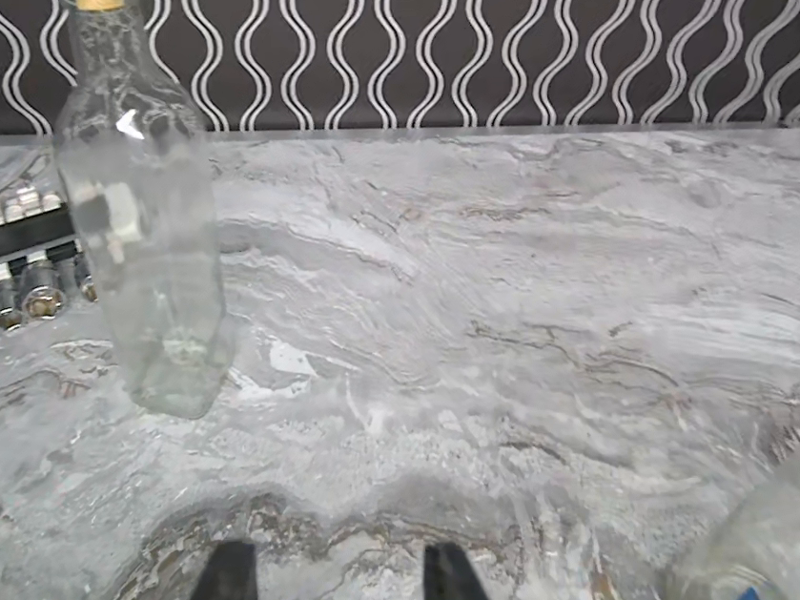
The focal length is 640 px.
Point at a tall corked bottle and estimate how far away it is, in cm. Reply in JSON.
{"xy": [132, 128], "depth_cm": 26.5}
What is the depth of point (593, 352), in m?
0.444
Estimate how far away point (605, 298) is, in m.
0.477
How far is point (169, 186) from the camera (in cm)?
28.4
